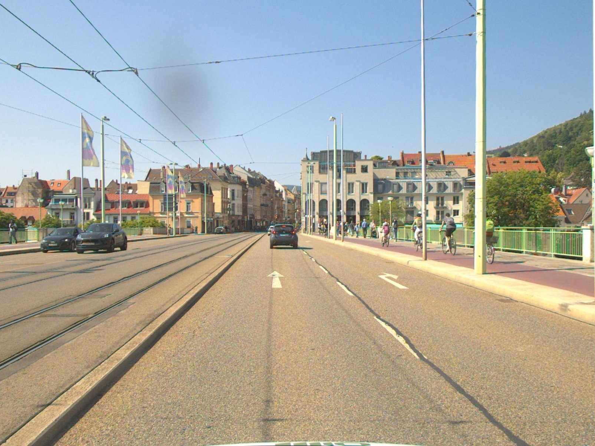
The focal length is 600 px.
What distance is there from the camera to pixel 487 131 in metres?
16.2

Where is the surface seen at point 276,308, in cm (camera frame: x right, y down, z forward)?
(-38, 146, 1076)

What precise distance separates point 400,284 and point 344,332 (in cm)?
697

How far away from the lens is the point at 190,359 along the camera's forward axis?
669 cm

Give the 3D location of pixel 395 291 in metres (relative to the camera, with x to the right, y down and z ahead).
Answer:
(2.23, 1.49, 13.79)

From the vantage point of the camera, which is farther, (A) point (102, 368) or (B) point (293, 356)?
(B) point (293, 356)

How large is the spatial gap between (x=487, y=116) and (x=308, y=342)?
1064 centimetres

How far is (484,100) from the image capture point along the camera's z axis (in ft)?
53.1

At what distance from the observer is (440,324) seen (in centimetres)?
927

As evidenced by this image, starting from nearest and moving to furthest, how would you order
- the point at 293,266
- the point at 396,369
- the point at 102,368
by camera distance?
the point at 102,368 → the point at 396,369 → the point at 293,266

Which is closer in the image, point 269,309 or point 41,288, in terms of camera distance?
point 269,309

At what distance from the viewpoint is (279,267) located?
20.6 meters

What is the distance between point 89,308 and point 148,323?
2.25 meters

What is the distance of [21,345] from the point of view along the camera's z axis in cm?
705

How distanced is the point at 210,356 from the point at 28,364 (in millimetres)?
1901

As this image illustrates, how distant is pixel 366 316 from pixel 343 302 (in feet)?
5.37

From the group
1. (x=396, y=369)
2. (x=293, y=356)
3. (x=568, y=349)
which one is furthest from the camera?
(x=568, y=349)

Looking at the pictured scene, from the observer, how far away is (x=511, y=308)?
36.0ft

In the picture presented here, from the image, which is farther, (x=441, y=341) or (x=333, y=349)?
(x=441, y=341)

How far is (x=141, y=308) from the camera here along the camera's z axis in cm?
999

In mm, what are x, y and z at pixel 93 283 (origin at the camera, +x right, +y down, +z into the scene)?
(-4878, 1369, 14291)

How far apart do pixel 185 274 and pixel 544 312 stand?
9723 mm

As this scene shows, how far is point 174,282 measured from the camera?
14.4 metres
